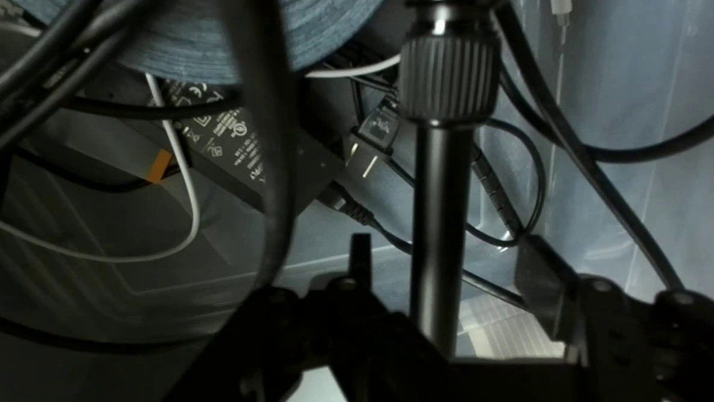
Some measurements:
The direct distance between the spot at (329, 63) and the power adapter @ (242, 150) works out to 2.2 inches.
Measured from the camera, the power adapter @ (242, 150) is 7.9 inches away.
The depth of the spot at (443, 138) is 5.0 inches.
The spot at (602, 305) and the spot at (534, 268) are 1.5 inches apart.
